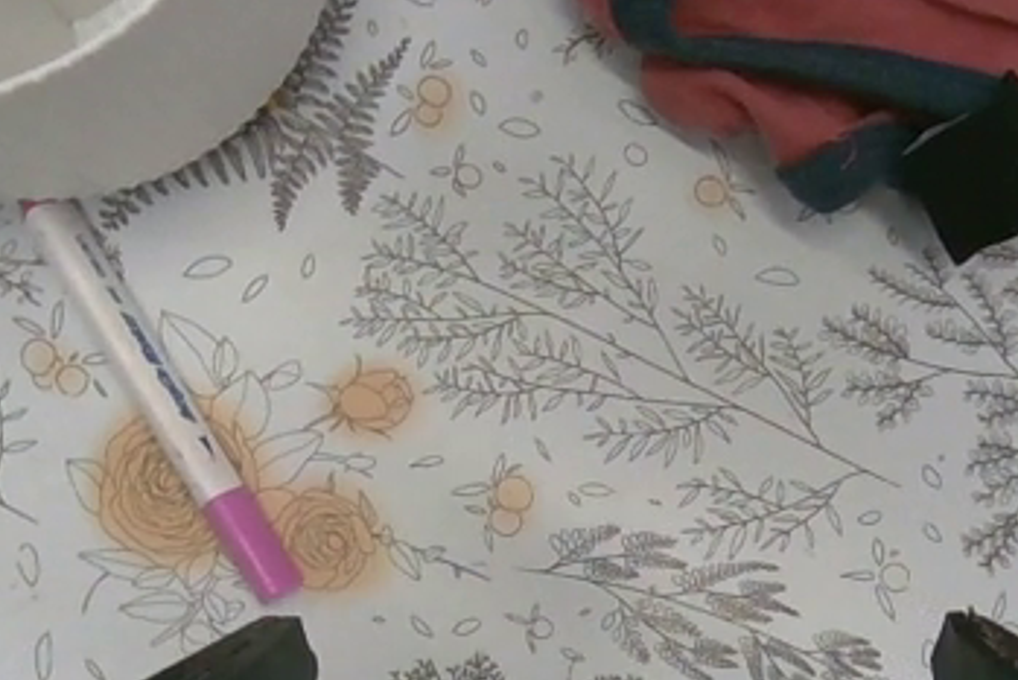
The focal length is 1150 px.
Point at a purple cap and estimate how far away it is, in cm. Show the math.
Location: (237, 518)
Edges: (222, 494), (282, 594)
Size in pixels = √((282 − 222)² + (594 − 494)²) = 117 px
Actual size ≈ 3.0 cm
Distance from the camera = focal length × actual size ÷ size in pixels = 1150 × 3.0 ÷ 117 = 29.5 cm
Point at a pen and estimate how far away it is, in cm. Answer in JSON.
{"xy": [68, 240], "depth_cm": 28.8}
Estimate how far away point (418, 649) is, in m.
0.30
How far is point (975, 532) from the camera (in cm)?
31.5
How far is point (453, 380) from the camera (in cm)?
30.6
